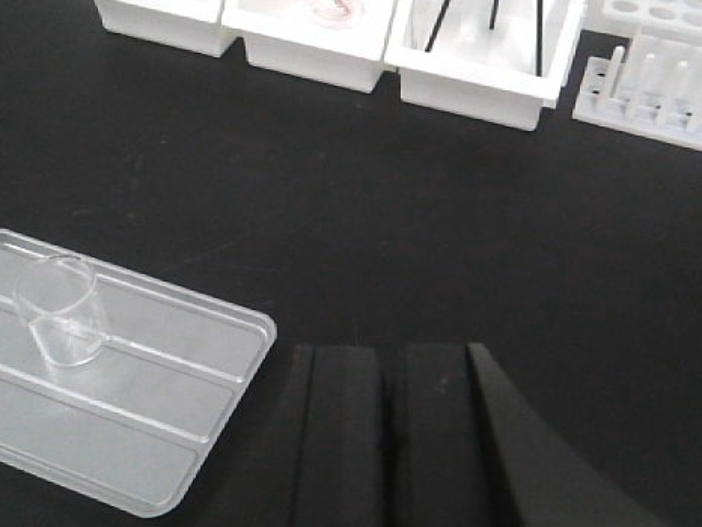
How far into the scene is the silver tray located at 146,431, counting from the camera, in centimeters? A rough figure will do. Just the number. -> 46
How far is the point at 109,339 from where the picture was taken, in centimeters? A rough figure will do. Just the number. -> 50
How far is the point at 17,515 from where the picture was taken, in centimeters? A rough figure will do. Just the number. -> 43
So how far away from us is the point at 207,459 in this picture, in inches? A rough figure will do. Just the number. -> 18
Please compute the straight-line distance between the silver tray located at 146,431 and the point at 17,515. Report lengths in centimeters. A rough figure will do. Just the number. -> 8
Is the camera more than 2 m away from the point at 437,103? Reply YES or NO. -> NO.
